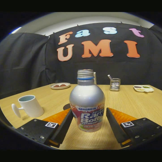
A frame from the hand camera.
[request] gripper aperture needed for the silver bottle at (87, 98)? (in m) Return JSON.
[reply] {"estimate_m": 0.066}
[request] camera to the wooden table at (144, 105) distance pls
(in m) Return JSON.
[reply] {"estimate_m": 0.261}
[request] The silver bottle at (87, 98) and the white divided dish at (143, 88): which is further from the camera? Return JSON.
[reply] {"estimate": "white divided dish"}
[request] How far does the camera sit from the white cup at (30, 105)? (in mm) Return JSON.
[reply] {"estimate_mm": 196}
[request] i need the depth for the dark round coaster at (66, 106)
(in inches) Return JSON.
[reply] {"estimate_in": 13.0}
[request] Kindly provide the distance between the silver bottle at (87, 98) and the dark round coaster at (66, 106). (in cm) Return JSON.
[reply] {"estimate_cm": 25.5}
